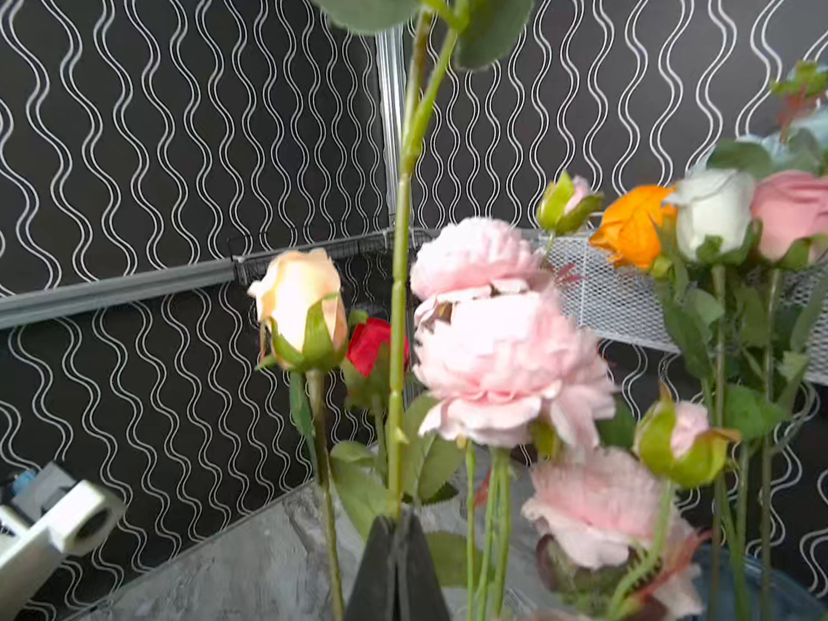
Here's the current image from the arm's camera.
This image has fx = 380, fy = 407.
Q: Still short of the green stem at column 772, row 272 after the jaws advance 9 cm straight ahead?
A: Yes.
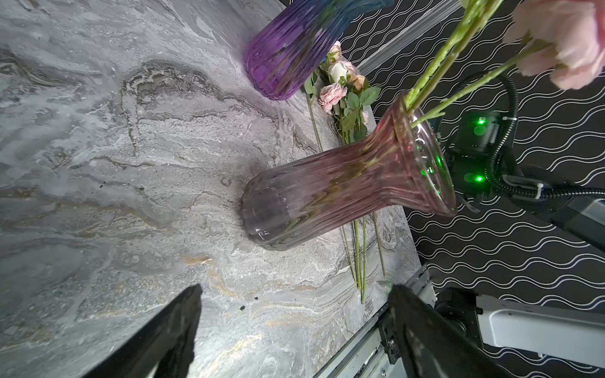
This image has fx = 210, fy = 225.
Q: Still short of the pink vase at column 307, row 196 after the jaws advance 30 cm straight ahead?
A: No.
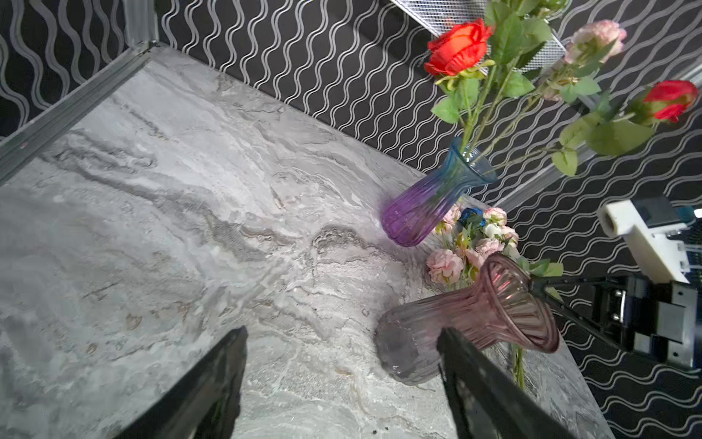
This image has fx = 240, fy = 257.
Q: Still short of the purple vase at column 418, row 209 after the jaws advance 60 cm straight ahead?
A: No.
